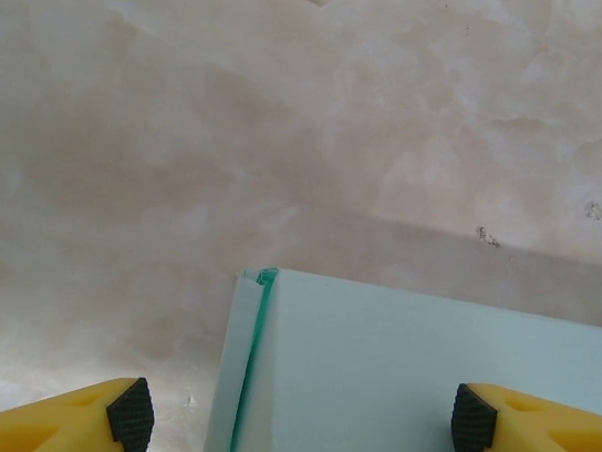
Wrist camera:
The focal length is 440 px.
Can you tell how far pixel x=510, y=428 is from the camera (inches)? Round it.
Roughly 3 inches
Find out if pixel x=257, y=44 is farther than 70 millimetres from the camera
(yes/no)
Yes
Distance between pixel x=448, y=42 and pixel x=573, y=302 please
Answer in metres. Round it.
Roughly 0.12 metres
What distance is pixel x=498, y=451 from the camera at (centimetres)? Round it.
Roughly 7 centimetres
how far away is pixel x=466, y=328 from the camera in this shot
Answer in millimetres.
Roughly 117 millimetres
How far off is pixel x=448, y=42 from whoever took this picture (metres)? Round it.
Roughly 0.17 metres
